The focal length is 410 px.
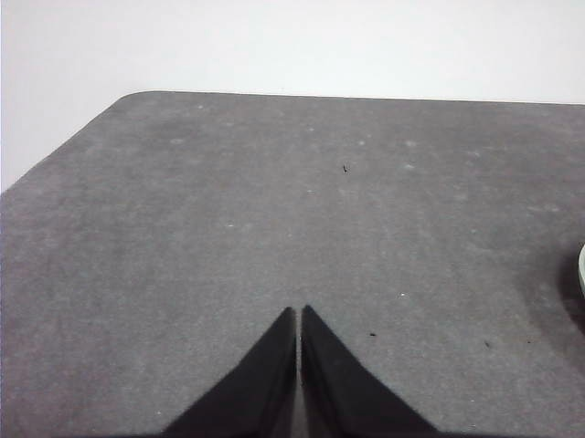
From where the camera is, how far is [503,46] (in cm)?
65.1

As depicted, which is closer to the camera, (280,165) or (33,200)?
(33,200)

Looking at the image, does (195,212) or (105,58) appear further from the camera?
(105,58)

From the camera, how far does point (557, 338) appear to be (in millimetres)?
274

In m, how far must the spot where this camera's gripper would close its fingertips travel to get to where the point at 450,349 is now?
0.18

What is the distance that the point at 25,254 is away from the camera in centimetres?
32.9

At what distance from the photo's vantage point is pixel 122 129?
21.95 inches

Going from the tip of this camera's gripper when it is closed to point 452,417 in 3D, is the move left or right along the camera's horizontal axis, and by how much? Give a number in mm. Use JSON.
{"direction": "right", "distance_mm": 82}

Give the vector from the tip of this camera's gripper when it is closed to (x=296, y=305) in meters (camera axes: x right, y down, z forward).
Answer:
(-0.003, 0.031, 0.170)

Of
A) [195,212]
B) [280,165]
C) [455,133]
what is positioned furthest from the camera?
[455,133]

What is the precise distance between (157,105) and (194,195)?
30.6cm

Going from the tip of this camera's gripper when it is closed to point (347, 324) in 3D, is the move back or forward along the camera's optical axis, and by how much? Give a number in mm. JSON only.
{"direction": "forward", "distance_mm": 156}

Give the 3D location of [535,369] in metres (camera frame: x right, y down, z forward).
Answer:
(0.143, 0.091, 0.253)

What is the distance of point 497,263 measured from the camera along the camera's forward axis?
33.9 cm

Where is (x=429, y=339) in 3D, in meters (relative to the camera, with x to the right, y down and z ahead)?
(0.084, 0.078, 0.271)

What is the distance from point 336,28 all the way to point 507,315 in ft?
1.67

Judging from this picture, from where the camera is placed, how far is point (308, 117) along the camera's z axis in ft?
2.04

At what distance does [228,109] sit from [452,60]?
0.36 m

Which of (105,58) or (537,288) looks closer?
(537,288)

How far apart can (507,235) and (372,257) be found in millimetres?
131

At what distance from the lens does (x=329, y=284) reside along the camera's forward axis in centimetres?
31.1

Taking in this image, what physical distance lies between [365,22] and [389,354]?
21.19 inches

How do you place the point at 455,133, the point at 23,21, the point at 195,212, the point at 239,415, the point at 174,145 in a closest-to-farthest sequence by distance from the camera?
1. the point at 239,415
2. the point at 195,212
3. the point at 174,145
4. the point at 455,133
5. the point at 23,21

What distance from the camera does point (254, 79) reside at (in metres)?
0.68

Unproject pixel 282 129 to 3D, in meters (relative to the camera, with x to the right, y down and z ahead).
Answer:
(-0.023, -0.126, 0.576)

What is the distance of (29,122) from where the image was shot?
711mm

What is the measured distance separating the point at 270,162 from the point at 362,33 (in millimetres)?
304
